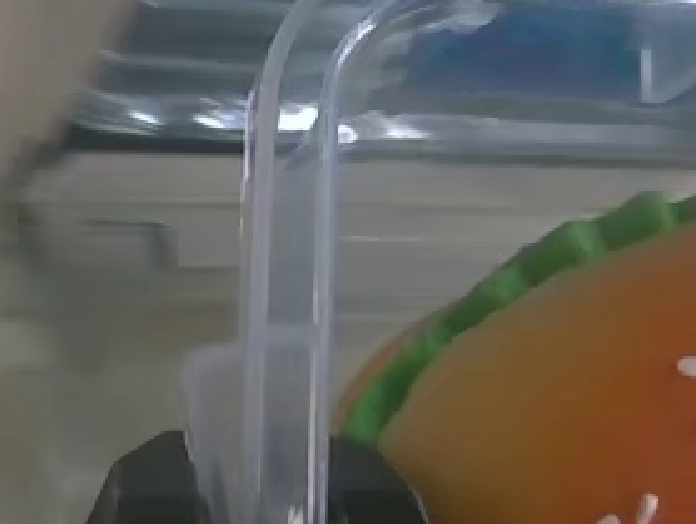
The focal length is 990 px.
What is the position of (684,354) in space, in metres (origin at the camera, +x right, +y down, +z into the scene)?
(0.027, 0.008, 0.087)

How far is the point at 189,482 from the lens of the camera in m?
0.076

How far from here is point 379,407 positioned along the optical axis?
102 mm

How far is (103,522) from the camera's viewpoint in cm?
7.2

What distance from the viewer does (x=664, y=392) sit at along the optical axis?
3.33 inches

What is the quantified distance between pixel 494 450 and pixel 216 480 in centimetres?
2.4

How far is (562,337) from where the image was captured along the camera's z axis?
9.2cm

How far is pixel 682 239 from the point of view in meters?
0.099

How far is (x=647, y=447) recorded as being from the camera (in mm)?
82

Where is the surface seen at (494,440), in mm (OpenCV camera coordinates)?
(12, 16, 88)

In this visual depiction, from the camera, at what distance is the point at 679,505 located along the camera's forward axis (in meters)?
0.079

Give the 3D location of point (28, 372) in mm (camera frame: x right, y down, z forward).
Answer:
(-56, 19, 169)

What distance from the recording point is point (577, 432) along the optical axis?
0.276 ft
